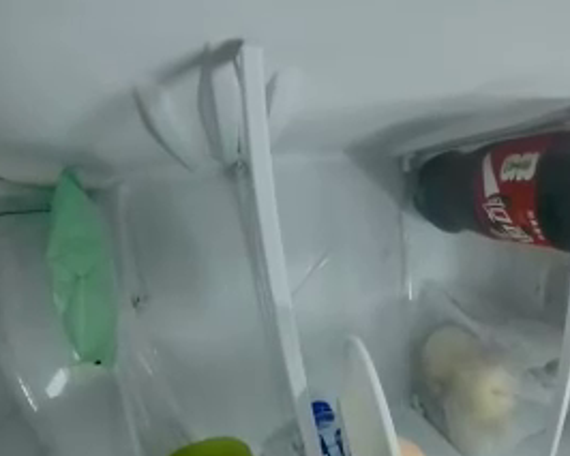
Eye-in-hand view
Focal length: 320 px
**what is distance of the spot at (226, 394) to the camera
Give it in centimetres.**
Around 39.2 cm.

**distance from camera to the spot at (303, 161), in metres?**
Around 0.401 m.

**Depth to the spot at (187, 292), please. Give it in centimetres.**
Around 38.6 cm.

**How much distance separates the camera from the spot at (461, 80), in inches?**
Around 6.2 in.

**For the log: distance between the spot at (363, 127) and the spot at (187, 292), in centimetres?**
Around 25.9 cm.

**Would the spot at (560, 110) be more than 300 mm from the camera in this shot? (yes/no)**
No.

